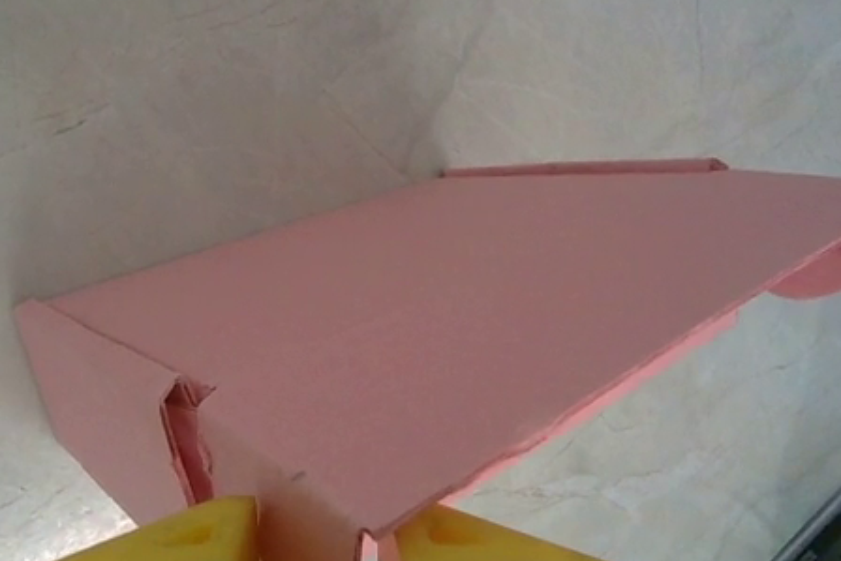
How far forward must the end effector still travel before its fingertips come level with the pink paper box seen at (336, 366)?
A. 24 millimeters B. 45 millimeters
A.
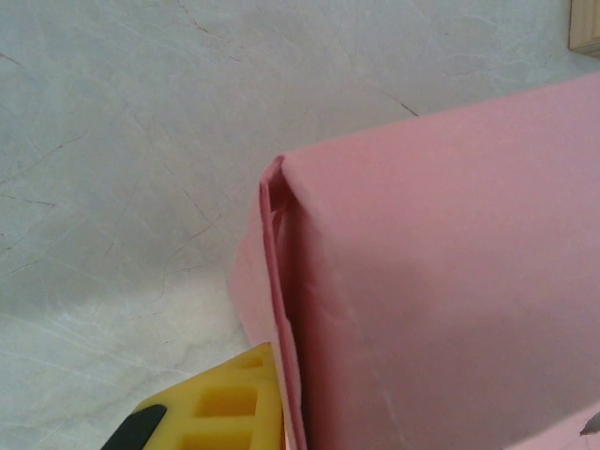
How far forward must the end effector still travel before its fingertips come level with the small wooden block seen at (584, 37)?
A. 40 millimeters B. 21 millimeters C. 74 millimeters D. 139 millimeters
D.
